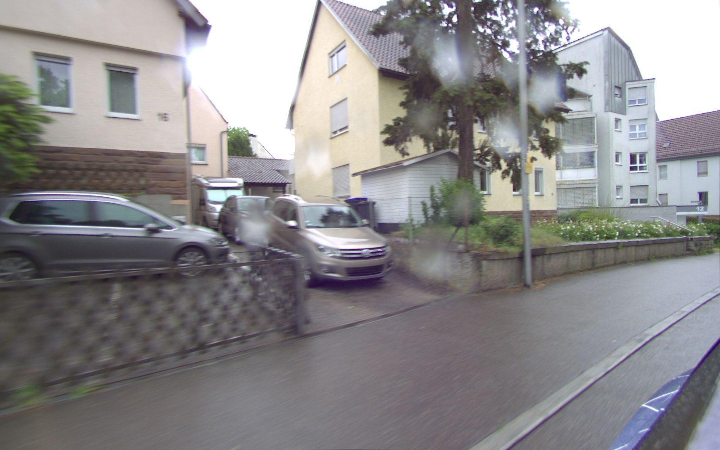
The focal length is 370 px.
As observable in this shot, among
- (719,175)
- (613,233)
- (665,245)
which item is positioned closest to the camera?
(613,233)

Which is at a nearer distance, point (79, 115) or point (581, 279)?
point (581, 279)

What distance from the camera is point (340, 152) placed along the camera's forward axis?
1728 centimetres

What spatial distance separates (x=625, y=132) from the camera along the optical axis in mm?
31061

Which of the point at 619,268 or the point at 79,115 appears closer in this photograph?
the point at 79,115

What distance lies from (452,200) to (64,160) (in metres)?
9.89

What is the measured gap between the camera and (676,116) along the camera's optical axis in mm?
46646

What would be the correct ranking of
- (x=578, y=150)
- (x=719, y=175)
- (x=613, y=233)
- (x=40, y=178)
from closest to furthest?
(x=40, y=178) < (x=613, y=233) < (x=578, y=150) < (x=719, y=175)

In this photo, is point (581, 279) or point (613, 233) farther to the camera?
point (613, 233)

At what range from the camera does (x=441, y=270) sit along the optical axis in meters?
7.59

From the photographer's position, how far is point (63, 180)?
28.6ft

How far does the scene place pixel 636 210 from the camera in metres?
25.8

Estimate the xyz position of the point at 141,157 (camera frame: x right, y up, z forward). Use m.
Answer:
(-6.05, 1.73, 10.55)

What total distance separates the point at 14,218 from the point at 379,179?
27.2 ft

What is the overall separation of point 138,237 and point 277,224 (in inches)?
117

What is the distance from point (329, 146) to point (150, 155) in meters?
9.06

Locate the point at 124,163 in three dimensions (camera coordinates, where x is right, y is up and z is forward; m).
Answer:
(-6.27, 1.49, 10.12)

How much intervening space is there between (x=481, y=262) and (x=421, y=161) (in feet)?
13.4

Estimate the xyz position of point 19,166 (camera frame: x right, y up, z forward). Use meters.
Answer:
(-7.50, 1.17, 8.32)

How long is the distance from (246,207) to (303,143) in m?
7.11

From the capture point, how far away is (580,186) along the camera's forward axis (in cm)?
2980

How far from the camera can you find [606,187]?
30519 mm

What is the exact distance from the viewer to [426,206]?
411 inches
